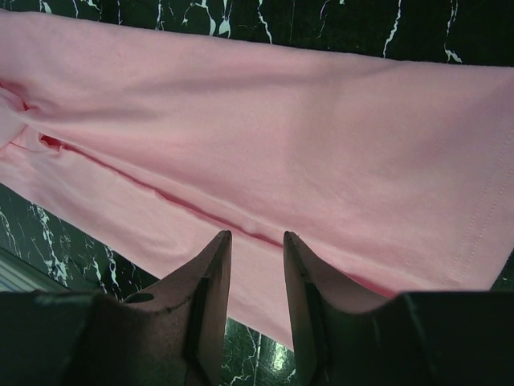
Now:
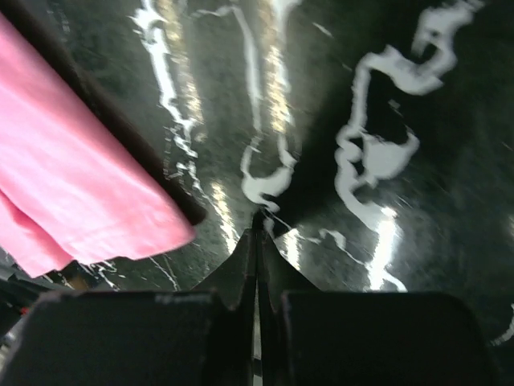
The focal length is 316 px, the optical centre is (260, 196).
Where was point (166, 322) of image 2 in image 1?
on the gripper
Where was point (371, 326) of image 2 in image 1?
on the gripper
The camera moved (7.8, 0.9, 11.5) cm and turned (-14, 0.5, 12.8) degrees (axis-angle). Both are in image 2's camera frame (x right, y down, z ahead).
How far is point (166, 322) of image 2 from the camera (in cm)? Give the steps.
Same point in image 1: it moves with the camera, so can't triangulate
Depth ≈ 3.2 cm
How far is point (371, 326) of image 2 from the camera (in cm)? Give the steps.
Same point in image 1: it moves with the camera, so can't triangulate
Depth ≈ 3.2 cm
